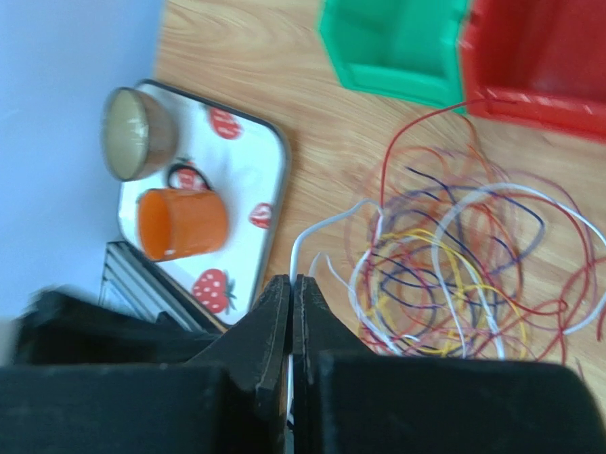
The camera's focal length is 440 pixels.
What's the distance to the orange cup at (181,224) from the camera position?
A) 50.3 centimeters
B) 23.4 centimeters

A

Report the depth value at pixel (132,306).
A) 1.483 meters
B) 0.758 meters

B

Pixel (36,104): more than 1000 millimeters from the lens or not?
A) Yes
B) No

B

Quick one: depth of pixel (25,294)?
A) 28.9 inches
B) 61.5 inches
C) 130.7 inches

A

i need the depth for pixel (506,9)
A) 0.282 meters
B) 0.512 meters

A

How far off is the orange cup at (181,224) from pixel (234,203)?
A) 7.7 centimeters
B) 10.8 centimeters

A

